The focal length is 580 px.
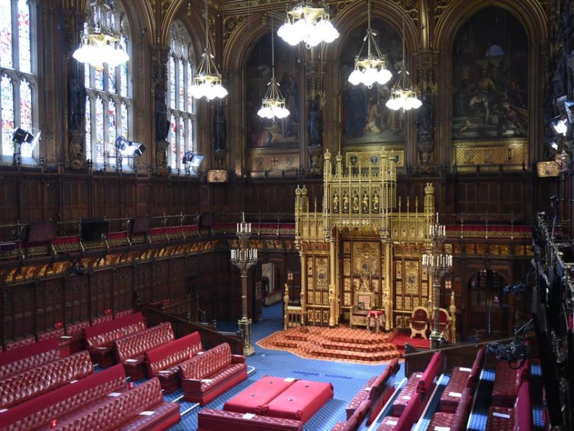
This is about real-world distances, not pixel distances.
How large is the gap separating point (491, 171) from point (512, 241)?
328 centimetres

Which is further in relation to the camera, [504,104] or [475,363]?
[504,104]

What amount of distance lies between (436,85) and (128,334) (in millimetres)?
14439

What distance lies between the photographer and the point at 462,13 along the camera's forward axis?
22.1 metres

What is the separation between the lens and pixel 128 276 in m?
19.1

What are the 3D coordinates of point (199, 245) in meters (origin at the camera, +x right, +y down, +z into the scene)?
(-3.47, 1.21, 22.90)

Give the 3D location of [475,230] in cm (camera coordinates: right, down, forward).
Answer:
(663, 52, 2041)

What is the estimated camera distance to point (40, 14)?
16831mm

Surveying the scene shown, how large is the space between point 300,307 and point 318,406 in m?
8.64

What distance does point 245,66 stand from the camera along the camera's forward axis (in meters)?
25.4

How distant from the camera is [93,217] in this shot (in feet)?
60.0

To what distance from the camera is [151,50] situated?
21240mm

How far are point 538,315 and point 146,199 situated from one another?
13.9 m

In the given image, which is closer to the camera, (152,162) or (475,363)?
(475,363)

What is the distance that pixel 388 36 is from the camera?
23281mm

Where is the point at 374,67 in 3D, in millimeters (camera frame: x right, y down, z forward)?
(1905, -3240, 12662)

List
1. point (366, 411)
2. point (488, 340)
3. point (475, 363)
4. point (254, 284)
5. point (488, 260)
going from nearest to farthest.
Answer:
point (366, 411) → point (475, 363) → point (488, 340) → point (488, 260) → point (254, 284)

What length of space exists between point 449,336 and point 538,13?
11.9 metres

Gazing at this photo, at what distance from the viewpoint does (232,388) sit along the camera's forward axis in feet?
51.4

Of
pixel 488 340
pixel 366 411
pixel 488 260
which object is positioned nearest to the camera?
pixel 366 411

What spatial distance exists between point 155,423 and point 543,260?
29.5 ft

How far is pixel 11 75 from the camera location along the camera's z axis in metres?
16.2

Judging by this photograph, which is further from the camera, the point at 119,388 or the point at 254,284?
the point at 254,284
